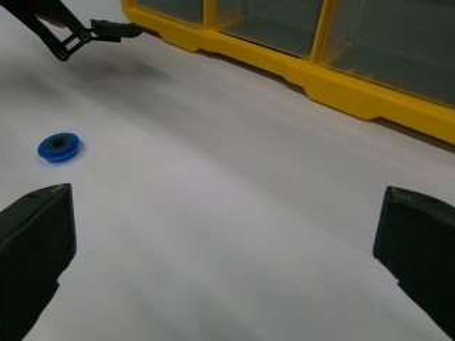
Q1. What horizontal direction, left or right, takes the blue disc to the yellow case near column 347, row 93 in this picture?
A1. right

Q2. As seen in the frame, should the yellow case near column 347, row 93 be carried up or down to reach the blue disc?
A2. down

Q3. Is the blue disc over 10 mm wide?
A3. yes

